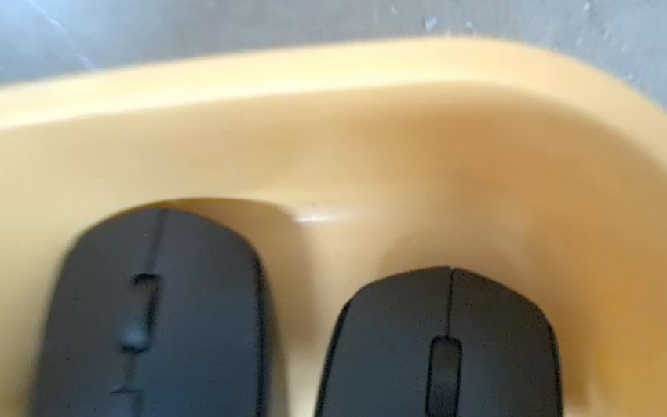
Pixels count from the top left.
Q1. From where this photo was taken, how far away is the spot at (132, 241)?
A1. about 13.0 centimeters

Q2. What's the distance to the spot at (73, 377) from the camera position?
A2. about 12.2 centimeters

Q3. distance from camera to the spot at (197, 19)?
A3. about 15.4 centimeters

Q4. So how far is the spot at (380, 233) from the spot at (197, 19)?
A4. about 7.3 centimeters

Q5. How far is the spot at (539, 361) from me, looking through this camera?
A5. about 11.3 centimeters

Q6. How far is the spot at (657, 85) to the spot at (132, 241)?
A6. about 13.4 centimeters

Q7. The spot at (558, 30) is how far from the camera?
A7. about 13.8 centimeters

